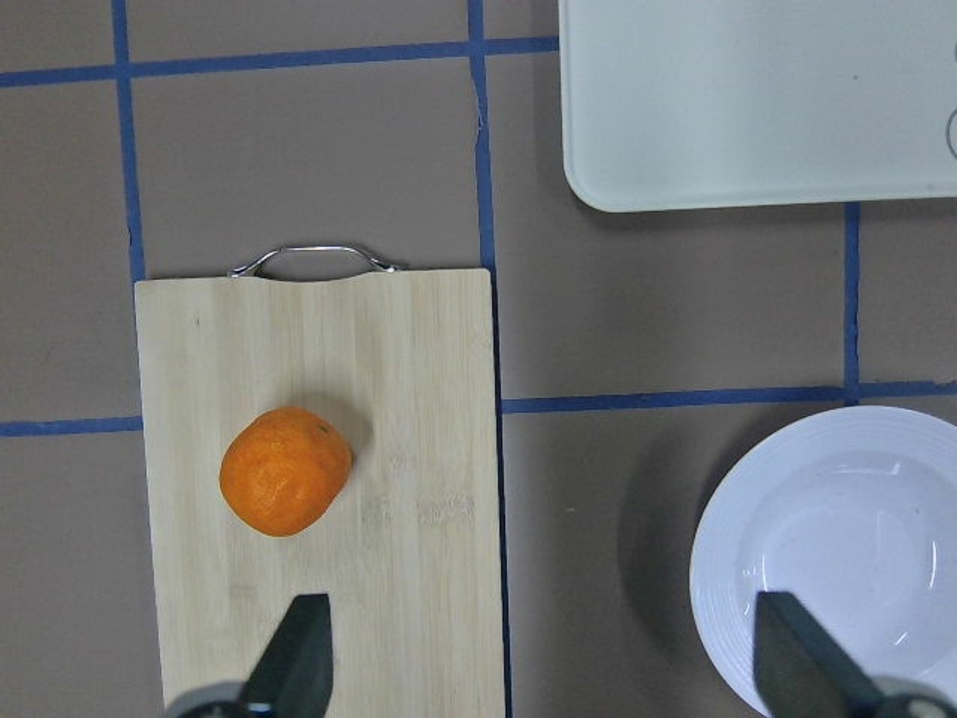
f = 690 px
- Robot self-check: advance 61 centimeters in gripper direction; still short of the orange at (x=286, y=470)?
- no
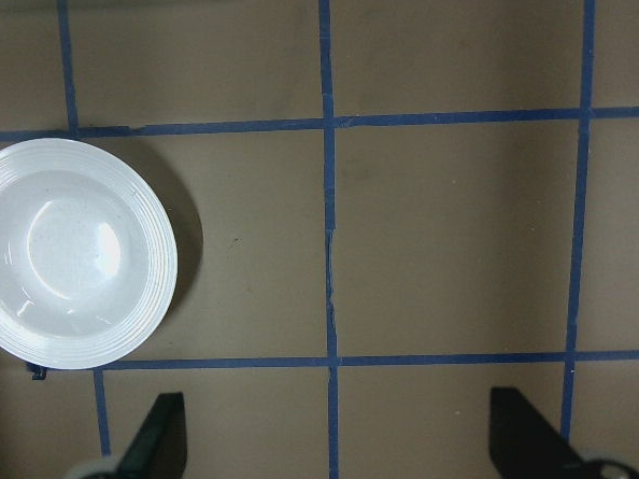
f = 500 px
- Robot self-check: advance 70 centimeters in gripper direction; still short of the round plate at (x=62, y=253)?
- no
